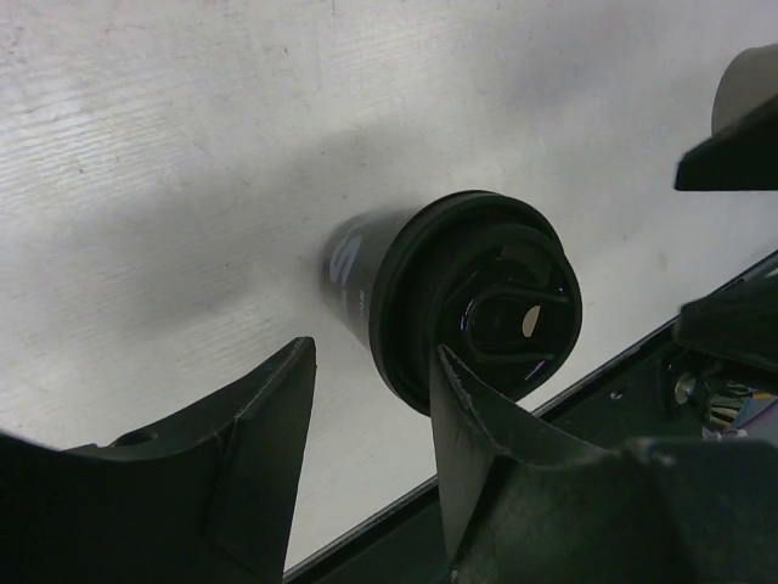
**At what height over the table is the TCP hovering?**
The tips are 11.3 cm up.

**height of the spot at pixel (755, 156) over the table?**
Its height is 14.1 cm.

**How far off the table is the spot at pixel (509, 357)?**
Its height is 11.1 cm.

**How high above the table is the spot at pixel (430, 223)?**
It's 10.2 cm up.

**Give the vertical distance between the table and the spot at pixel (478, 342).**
It's 10.9 cm up.

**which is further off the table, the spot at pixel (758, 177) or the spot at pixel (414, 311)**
It's the spot at pixel (758, 177).

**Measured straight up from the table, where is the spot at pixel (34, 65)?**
Its height is 0.0 cm.

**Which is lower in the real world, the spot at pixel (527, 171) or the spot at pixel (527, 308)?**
It's the spot at pixel (527, 171).

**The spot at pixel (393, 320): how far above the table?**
Its height is 10.1 cm.

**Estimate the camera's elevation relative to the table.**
It's 24.1 cm up.

